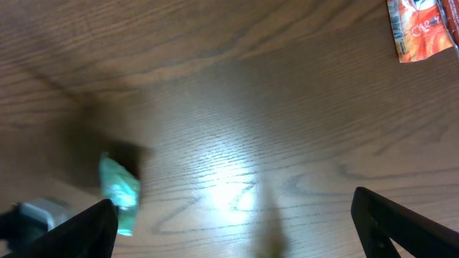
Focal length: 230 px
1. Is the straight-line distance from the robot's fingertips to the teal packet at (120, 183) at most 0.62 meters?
Yep.
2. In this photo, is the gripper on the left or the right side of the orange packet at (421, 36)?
Left.
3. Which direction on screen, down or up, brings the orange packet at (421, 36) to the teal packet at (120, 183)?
Down.
